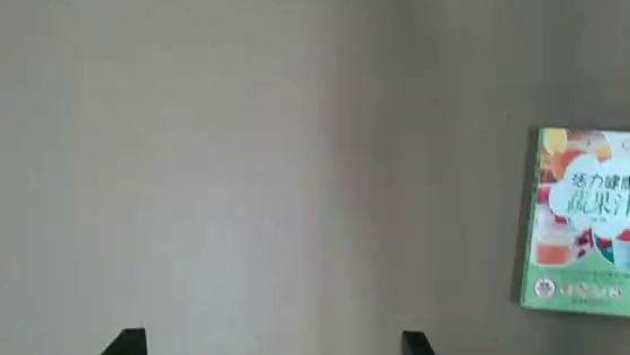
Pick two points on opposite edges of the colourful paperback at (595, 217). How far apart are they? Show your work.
Actual size ≈ 23.7 cm
Endpoints: (589, 311), (602, 131)
Size in pixels = √((602 − 589)² + (311 − 131)²) = 180 px
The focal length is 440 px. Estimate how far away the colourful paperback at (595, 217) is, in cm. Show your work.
Depth = focal length × actual size / size in pixels = 440 × 23.7 / 180 = 57.9 cm
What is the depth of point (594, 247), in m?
0.572
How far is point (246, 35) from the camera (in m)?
0.559
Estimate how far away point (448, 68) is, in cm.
56.3
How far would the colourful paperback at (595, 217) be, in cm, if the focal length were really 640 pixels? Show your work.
Depth = focal length × actual size / size in pixels = 640 × 23.7 / 180 = 84.3 cm
